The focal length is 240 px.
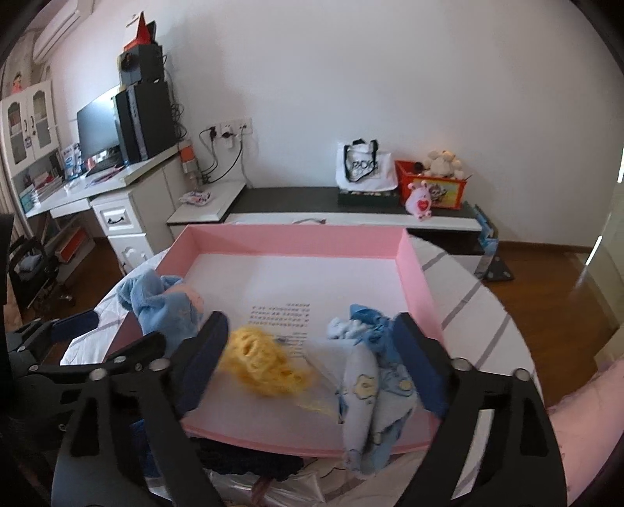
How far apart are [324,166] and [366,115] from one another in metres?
0.356

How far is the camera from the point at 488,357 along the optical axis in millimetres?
179

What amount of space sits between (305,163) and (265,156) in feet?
0.725

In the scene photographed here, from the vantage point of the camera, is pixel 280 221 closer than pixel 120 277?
Yes

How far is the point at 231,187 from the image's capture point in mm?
1239

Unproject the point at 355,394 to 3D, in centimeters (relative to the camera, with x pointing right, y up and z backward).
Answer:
(2.4, -7.3, -10.6)

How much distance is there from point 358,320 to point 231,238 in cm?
21.7

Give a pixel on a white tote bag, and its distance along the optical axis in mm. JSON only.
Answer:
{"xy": [363, 164], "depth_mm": 1059}

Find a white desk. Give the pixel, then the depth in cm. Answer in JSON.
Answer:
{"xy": [113, 191], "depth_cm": 77.1}

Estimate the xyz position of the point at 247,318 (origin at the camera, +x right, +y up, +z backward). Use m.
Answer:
(-0.065, -0.070, -0.239)

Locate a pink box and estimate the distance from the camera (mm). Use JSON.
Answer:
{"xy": [413, 280], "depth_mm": 239}

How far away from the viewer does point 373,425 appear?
3.76 inches

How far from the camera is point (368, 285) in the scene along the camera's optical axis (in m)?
0.271

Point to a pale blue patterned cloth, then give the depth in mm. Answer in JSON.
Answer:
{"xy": [371, 394], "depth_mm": 103}

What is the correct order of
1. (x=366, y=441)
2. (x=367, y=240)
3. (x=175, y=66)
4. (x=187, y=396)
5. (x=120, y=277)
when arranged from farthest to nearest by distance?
1. (x=120, y=277)
2. (x=175, y=66)
3. (x=367, y=240)
4. (x=366, y=441)
5. (x=187, y=396)

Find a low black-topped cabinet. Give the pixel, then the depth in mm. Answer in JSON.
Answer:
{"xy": [312, 199], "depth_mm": 1168}

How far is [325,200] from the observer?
1.154m

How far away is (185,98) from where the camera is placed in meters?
0.991

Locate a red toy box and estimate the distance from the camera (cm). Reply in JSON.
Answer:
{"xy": [433, 183], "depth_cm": 100.3}

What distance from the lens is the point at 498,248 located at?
1.424 metres

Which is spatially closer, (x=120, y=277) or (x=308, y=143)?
(x=308, y=143)

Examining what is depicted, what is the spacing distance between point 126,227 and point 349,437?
3.829 ft

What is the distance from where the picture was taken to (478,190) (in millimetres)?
1200
